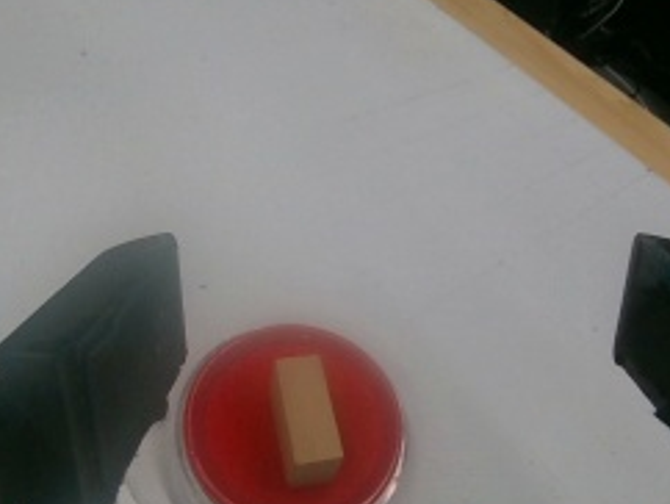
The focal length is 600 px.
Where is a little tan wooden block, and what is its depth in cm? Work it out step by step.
Pixel: (305, 419)
Edges: (294, 358), (319, 483)
Size in pixels = √((319 − 294)² + (483 − 358)²) = 127 px
Physical size ≈ 4.0 cm
Distance = focal length × physical size ÷ size in pixels = 600 × 4.0 ÷ 127 = 18.9 cm
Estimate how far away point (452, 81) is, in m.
0.395
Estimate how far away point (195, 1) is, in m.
0.390
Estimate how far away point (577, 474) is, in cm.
23.2
